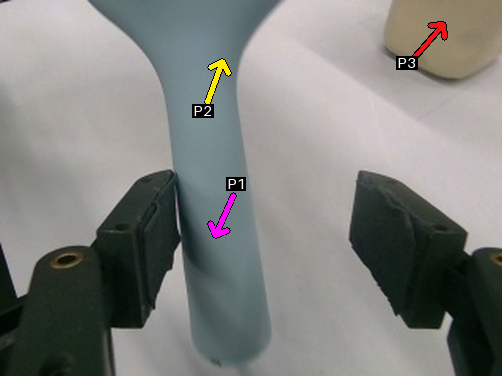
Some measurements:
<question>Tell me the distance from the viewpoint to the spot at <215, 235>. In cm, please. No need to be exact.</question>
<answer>approximately 10cm</answer>
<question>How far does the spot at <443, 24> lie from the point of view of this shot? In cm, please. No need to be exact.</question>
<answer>approximately 24cm</answer>
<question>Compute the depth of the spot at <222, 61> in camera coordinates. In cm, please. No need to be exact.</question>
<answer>approximately 9cm</answer>
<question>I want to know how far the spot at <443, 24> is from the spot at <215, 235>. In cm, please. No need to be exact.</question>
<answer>approximately 24cm</answer>
